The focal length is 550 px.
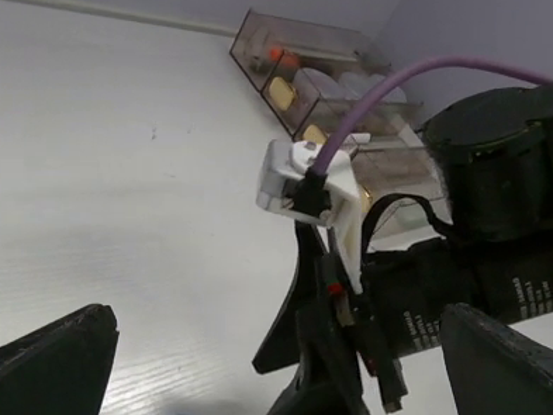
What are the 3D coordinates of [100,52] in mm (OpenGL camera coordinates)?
(-181, 159, -589)

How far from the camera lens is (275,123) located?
66.6cm

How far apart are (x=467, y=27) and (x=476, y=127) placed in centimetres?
65.3

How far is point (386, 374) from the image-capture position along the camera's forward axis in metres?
0.288

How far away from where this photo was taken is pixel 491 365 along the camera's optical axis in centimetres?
10.9

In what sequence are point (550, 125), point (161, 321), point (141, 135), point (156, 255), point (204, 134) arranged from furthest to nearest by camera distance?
point (204, 134), point (141, 135), point (156, 255), point (161, 321), point (550, 125)

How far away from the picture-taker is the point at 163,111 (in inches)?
22.67

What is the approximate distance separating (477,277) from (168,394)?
0.218 m

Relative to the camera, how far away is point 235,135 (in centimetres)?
61.0

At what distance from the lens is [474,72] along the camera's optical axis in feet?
2.763

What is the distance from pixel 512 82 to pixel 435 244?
1.930ft

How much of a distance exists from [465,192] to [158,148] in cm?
34.2

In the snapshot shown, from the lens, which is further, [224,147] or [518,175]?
[224,147]

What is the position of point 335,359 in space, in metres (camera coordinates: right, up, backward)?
(0.028, -0.072, -0.255)

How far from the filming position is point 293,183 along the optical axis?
10.22 inches

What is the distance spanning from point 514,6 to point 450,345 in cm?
76.9

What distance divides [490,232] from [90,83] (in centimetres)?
42.1

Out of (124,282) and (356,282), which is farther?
(124,282)

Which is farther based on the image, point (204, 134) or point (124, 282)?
point (204, 134)

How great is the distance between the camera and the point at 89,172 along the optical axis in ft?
1.539

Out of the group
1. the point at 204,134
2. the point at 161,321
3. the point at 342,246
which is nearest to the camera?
the point at 342,246

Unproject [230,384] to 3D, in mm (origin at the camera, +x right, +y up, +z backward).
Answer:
(-34, -129, -393)

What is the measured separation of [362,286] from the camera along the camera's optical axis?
0.939 ft
